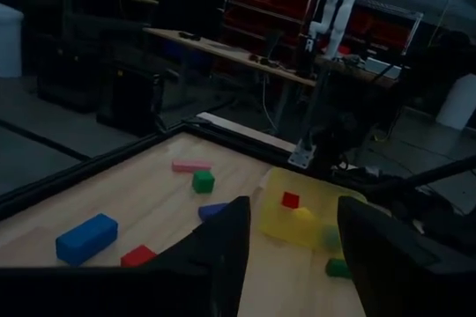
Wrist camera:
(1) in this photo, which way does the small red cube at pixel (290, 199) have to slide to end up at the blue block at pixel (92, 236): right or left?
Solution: left
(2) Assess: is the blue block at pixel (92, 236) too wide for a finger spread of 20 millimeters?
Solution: yes
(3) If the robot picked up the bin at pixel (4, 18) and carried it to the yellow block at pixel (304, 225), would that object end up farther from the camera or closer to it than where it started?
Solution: closer
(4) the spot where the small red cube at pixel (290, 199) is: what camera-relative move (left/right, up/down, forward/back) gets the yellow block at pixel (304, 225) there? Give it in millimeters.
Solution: left: 17, up: 32 and forward: 78
